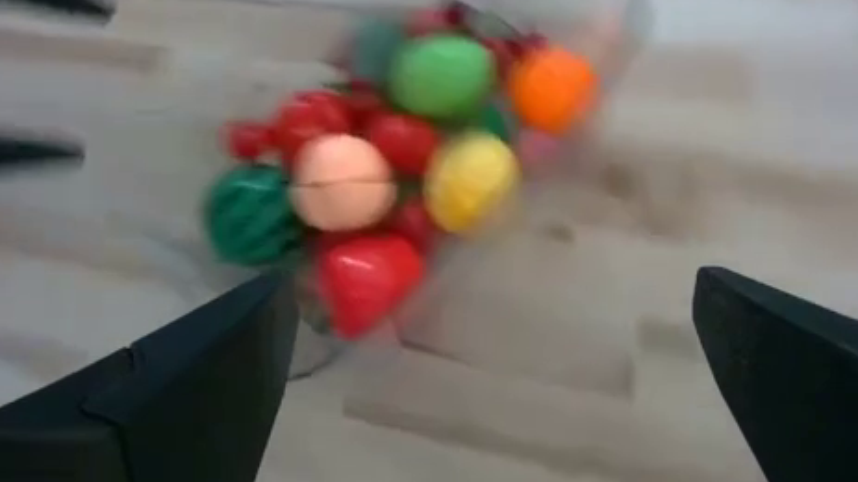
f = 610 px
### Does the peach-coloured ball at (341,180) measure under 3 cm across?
no

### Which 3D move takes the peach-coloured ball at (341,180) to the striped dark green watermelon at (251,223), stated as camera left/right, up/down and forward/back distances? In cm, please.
5.4 cm left, 2.3 cm down, 2.2 cm forward

